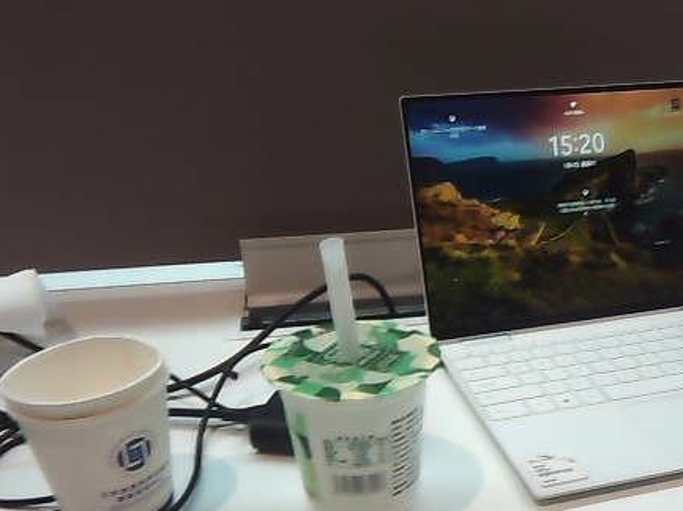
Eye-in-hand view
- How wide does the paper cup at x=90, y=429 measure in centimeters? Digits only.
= 7.1
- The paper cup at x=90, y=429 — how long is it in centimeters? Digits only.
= 10.1
